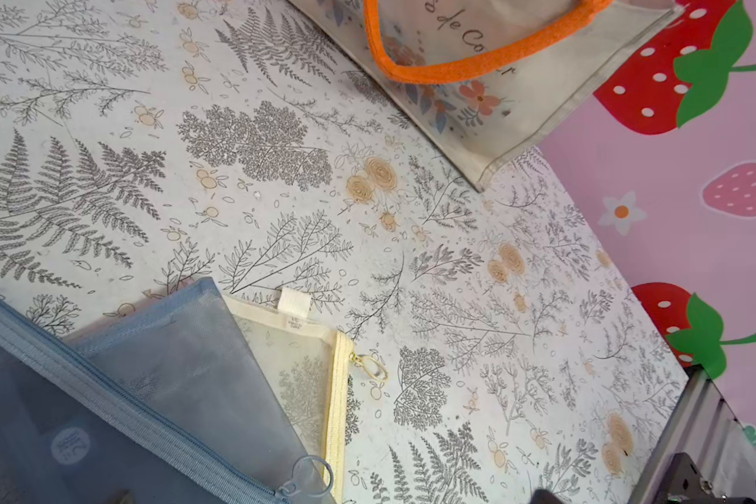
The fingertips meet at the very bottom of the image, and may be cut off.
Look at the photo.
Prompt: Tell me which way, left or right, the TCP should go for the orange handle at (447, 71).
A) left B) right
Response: B

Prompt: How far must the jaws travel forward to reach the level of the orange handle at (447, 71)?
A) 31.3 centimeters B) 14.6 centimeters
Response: A

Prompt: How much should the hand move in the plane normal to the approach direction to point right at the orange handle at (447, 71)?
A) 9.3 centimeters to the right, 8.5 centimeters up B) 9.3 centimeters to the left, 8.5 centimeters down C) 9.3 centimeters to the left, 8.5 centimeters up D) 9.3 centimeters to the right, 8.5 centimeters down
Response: A

